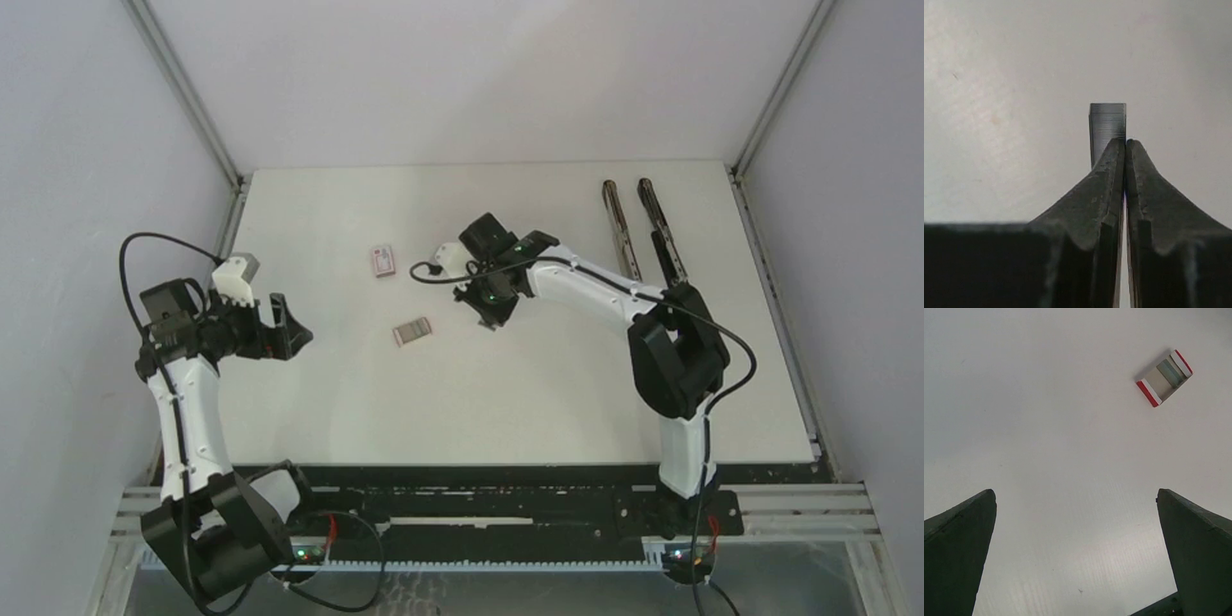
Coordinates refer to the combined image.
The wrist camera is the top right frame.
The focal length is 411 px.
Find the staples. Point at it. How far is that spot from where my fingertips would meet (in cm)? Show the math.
Where the fingertips would meet: pixel (1123, 146), depth ≈ 14.9 cm
Staples: pixel (1107, 121), depth ≈ 13.9 cm
Forward = object depth - fingertip depth = 13.9 - 14.9 = -1.0 cm
Right of the fingertips ≈ -0.5 cm
Down from the fingertips ≈ -1.0 cm
Distance = √(forward² + right² + down²) = √((-1.0)² + (-0.5)² + (-1.0)²) = 1.5 cm
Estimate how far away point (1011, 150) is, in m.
0.23
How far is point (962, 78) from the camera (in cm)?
21.0
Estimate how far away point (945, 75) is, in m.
0.21
